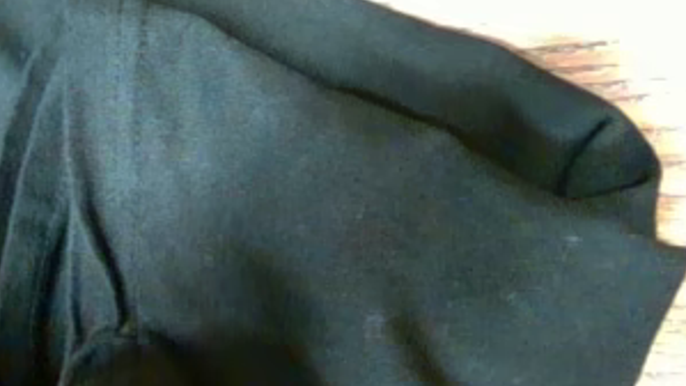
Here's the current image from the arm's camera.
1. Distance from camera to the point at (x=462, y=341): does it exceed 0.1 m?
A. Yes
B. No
A. Yes
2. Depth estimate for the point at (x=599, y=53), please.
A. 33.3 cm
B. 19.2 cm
B. 19.2 cm
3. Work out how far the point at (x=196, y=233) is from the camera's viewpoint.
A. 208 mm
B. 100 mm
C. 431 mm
A. 208 mm
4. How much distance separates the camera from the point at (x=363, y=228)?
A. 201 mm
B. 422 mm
A. 201 mm
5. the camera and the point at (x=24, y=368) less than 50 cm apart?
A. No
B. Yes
B. Yes
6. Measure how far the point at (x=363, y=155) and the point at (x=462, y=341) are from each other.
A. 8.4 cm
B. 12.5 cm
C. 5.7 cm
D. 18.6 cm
C. 5.7 cm
